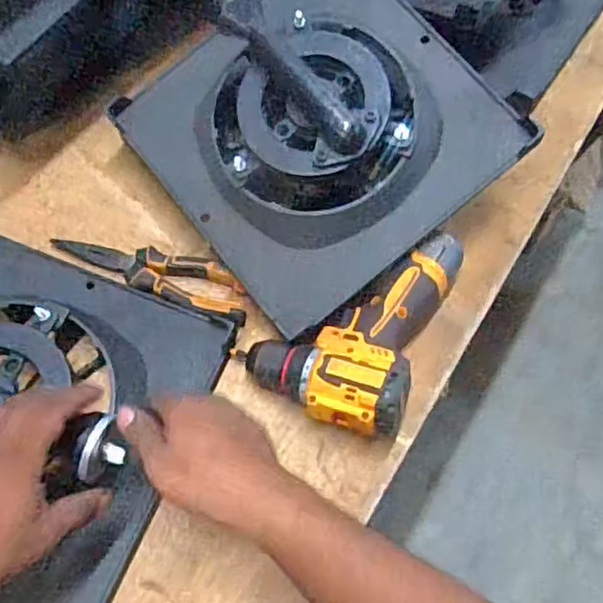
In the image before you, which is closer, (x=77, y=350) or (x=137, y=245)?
(x=77, y=350)

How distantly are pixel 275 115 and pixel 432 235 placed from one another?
184 mm

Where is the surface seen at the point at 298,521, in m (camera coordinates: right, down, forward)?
(-0.002, 0.137, 0.392)

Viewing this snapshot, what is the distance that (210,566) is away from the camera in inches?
20.52

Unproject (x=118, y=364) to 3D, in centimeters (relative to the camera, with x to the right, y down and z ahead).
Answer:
(-16.5, 5.7, 56.8)

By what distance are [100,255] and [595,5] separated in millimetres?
663

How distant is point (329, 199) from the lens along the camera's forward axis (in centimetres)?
60.0

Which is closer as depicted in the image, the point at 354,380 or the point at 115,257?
the point at 354,380

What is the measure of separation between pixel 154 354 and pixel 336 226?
0.208 meters

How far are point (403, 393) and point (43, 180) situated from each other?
1.432ft

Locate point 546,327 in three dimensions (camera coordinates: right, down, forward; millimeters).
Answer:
(567, 60, 1459)

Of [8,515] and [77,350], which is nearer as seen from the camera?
[8,515]

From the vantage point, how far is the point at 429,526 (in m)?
1.293

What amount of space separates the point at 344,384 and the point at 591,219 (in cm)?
131.0

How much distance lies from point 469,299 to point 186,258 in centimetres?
28.1

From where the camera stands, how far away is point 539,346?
144.7 centimetres

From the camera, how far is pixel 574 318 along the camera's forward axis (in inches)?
58.61

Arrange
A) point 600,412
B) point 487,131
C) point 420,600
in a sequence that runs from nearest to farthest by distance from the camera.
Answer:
point 420,600, point 487,131, point 600,412

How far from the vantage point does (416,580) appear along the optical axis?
36.9 centimetres

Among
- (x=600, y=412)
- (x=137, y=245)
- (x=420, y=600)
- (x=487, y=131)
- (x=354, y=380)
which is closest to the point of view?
(x=420, y=600)

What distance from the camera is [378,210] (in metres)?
0.592

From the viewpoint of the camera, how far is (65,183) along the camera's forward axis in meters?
0.669

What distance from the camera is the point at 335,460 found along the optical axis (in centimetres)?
56.2
